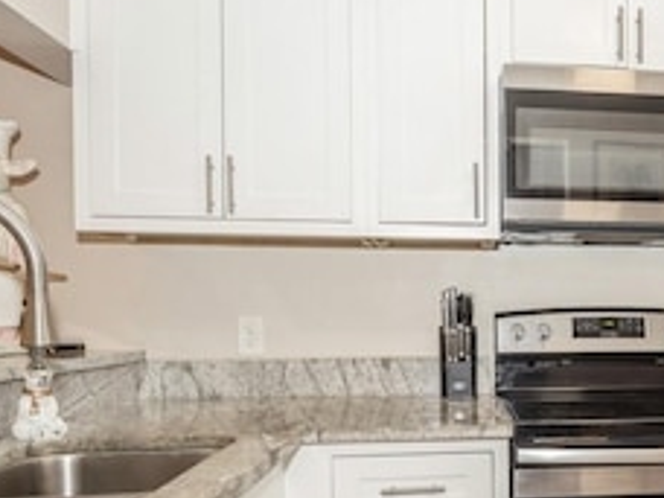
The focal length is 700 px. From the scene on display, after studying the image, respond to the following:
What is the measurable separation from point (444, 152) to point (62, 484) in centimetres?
126

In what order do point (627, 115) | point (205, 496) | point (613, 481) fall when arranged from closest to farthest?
1. point (205, 496)
2. point (613, 481)
3. point (627, 115)

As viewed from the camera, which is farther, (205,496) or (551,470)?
(551,470)

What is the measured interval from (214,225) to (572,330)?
1.12 meters

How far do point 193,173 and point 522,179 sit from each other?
36.2 inches

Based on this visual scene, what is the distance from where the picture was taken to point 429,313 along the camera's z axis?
7.71 feet

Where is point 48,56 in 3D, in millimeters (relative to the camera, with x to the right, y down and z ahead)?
(-711, -499, 2274)

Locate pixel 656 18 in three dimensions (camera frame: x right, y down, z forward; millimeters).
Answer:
(978, -688, 2000)

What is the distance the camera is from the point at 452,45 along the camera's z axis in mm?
2090

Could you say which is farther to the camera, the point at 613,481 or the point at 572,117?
the point at 572,117

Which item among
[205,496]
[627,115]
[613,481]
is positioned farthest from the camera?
[627,115]

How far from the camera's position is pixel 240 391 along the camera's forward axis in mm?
2396

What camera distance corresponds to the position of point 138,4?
2.23m

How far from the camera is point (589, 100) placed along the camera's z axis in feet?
6.18

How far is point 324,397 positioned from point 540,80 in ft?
3.92

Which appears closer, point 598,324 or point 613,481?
point 613,481

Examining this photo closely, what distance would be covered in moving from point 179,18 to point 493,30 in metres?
0.87

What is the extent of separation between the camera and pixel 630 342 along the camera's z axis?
2108mm

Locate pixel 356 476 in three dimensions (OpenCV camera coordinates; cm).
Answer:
(7, 56, 169)

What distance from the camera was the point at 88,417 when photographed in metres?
2.08

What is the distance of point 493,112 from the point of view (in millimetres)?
2046

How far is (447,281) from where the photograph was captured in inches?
92.4

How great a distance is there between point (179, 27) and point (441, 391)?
1.30 meters
